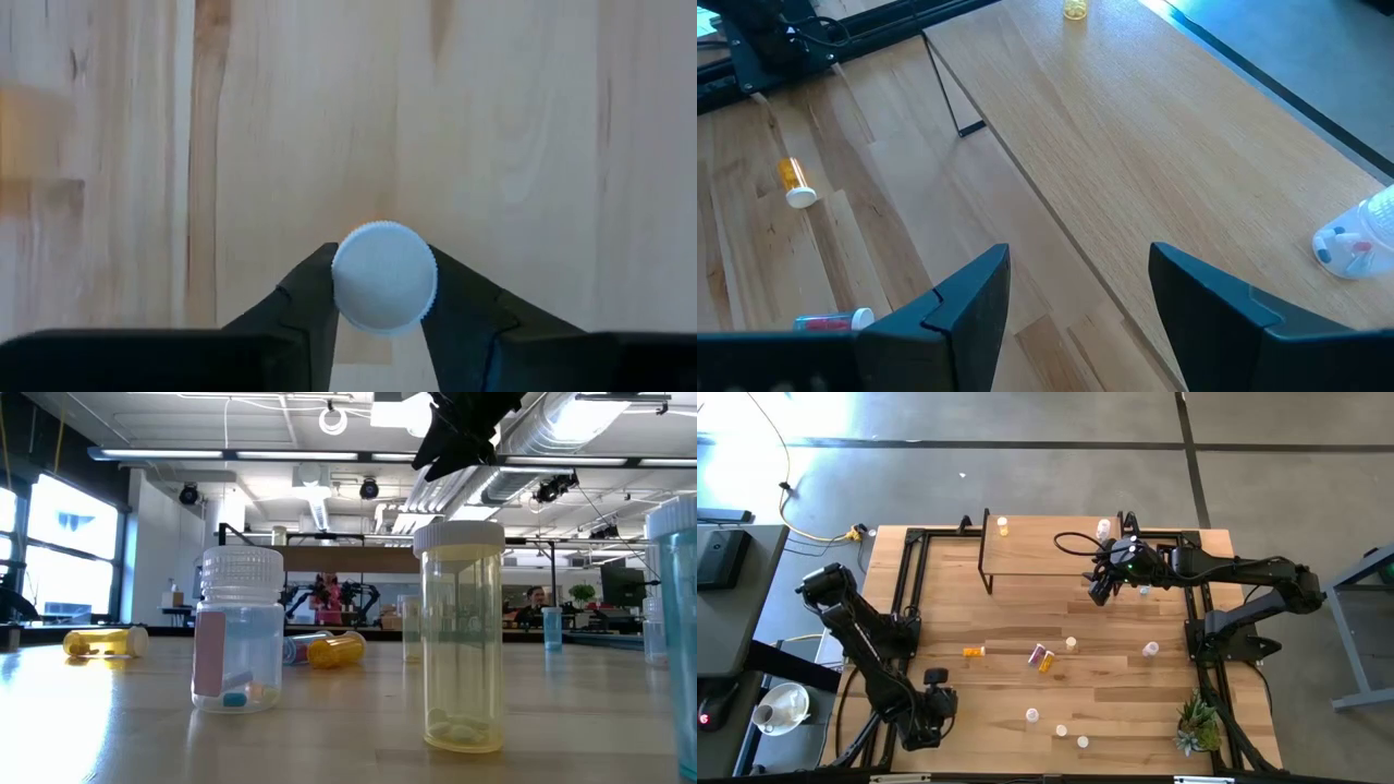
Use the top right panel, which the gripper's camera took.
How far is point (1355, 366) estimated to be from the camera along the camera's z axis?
1.72 inches

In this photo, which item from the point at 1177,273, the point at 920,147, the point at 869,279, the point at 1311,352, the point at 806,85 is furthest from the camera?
the point at 806,85

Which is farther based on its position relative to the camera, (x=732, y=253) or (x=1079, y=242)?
(x=732, y=253)

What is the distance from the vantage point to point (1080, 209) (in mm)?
228

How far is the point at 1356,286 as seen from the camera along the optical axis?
7.92 inches

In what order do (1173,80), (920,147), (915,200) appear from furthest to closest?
(920,147) → (915,200) → (1173,80)

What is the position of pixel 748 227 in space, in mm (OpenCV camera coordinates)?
(-332, 35, 381)

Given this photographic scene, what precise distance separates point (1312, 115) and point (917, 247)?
1.828 metres

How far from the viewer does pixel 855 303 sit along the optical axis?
340 millimetres

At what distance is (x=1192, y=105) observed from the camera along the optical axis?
27.3 centimetres

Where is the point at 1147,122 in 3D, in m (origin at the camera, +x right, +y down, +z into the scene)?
(0.071, -0.055, 0.263)

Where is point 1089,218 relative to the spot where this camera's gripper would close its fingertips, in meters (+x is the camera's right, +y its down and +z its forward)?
(0.013, -0.004, 0.115)

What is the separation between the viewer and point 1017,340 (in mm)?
324

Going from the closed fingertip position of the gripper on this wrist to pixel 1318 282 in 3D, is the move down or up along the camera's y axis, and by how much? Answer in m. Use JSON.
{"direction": "down", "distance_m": 0.032}

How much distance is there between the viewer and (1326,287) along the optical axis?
20.1cm

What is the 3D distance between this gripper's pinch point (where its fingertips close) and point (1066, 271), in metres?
0.255

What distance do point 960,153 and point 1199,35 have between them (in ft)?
6.095

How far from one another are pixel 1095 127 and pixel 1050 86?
55mm

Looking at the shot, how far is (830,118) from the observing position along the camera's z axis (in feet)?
1.515

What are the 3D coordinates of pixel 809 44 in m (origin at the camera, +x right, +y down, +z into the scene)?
(-0.341, -0.213, 0.490)

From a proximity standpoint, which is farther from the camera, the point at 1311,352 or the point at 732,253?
the point at 732,253

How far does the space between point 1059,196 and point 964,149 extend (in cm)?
23.9

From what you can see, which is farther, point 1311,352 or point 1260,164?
point 1260,164

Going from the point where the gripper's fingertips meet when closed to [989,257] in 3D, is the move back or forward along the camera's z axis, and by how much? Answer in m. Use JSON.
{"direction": "back", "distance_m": 0.017}

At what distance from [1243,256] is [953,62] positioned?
264mm

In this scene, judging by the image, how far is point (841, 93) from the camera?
0.483 metres

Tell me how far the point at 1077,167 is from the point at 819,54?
0.457 meters
